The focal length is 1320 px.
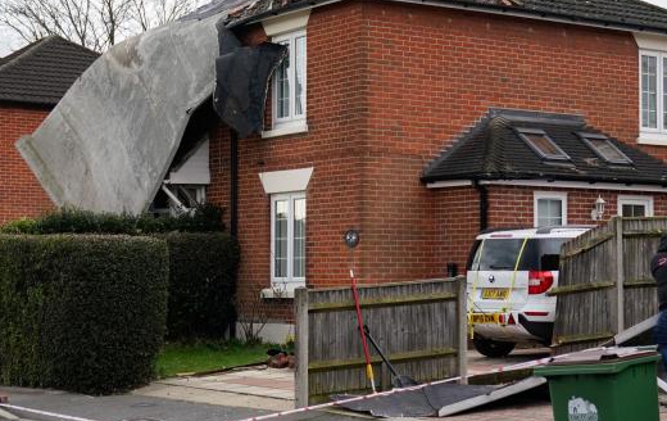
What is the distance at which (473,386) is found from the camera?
1531 cm

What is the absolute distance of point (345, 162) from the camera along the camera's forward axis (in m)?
21.3

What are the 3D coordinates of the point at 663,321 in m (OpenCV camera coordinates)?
(3.35, 1.13, 13.28)

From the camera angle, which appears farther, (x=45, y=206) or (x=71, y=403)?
(x=45, y=206)

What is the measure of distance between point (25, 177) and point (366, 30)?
1516cm

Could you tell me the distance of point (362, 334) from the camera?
593 inches

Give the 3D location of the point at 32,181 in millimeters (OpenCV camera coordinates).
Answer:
(-7563, -729, 33608)

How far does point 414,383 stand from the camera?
15.4m

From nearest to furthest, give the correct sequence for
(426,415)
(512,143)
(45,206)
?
(426,415) < (512,143) < (45,206)

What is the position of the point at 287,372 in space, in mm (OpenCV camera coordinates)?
(-655, 2343, 19146)

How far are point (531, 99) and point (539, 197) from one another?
113 inches

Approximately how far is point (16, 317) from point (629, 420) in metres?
12.0

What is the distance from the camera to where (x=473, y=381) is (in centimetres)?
1573

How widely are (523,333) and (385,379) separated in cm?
267

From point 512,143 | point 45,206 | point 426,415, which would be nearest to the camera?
point 426,415

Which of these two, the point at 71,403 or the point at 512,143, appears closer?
the point at 71,403

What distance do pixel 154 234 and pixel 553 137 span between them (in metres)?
7.14

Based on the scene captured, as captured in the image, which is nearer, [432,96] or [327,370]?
[327,370]

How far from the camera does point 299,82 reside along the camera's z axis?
22.8 metres

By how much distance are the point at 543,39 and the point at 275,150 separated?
16.8 feet

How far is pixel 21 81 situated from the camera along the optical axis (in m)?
34.5

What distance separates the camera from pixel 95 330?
56.8 ft

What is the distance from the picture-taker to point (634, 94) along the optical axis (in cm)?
2417
